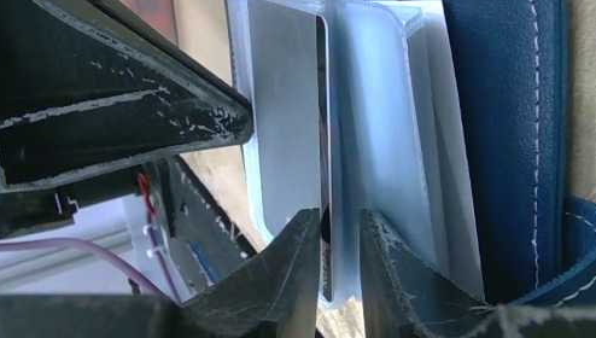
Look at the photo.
Tell me how far into the scene the surface at (259,308) sits, measured from the camera.
Answer: approx. 7.7 centimeters
So how far away from us is the surface at (589,292) in this picture?
Answer: approx. 8.2 centimeters
What's the range from the camera to the surface at (93,65)?
Answer: approx. 16.5 centimeters
Need to know the nearer one: the surface at (80,98) or the surface at (334,165).
Answer: the surface at (334,165)
The surface at (169,152) or the surface at (39,31), farther from camera?
Answer: the surface at (169,152)
Judging from the image, how far is the surface at (39,31) from the surface at (259,308)?
Answer: approx. 12.1 centimeters
